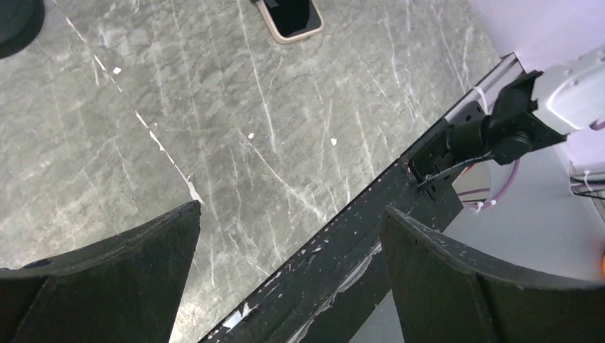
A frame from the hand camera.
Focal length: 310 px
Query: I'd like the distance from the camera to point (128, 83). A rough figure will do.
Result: around 0.30 m
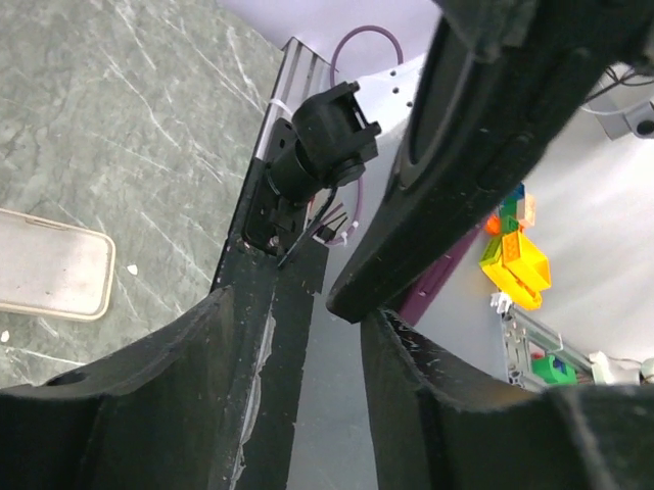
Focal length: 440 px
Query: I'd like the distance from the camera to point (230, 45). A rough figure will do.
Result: around 0.59 m
